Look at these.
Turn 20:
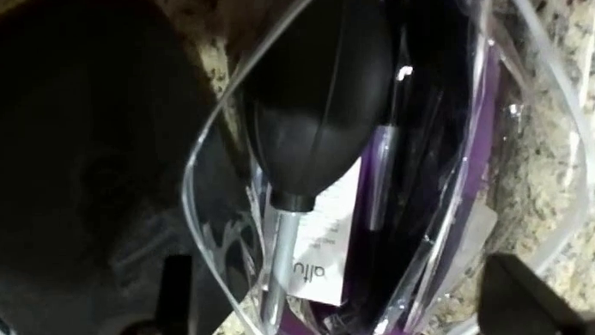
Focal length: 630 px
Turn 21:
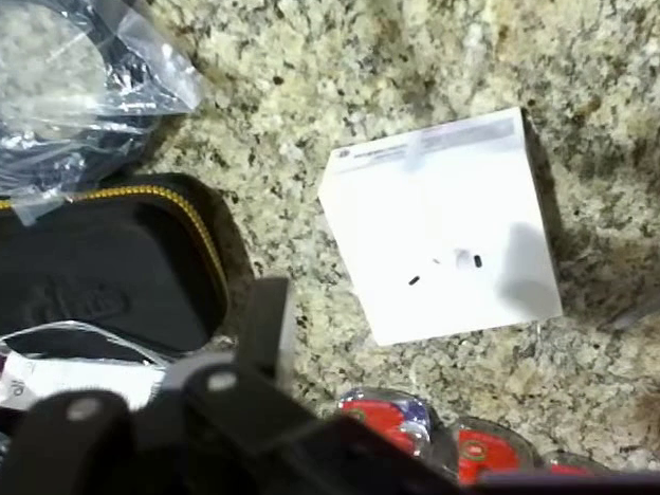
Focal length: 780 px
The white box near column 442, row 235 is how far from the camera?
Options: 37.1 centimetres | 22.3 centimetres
37.1 centimetres
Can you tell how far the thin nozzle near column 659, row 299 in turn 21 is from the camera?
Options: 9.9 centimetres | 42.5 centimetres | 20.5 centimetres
42.5 centimetres
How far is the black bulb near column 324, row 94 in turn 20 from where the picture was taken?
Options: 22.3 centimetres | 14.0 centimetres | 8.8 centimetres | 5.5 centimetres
22.3 centimetres
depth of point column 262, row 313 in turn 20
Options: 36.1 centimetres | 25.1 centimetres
25.1 centimetres
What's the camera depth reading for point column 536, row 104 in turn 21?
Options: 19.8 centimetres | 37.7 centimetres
37.7 centimetres
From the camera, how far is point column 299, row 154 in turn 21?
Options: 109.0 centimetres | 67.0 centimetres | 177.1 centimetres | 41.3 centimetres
41.3 centimetres
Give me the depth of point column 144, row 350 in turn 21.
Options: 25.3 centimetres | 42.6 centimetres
42.6 centimetres
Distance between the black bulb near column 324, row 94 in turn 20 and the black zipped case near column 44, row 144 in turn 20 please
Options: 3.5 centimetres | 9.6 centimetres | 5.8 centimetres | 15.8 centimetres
9.6 centimetres
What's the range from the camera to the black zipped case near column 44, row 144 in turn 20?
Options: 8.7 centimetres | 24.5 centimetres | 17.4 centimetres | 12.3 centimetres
17.4 centimetres
